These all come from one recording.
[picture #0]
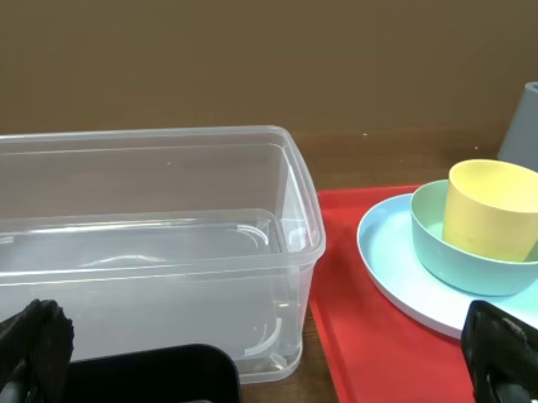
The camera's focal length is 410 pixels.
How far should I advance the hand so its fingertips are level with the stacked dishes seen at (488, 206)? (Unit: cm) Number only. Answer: 17.4
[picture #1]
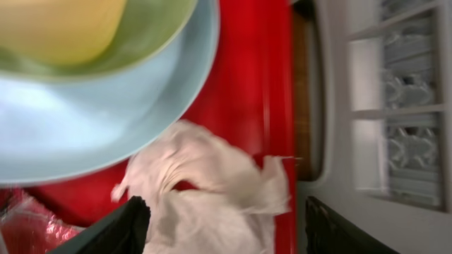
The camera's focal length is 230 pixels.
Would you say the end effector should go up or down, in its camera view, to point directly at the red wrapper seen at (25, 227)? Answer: down
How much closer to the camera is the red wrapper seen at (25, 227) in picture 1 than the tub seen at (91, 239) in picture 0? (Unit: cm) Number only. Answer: 28.0
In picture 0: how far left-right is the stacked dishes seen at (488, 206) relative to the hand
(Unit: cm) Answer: 15.4 right
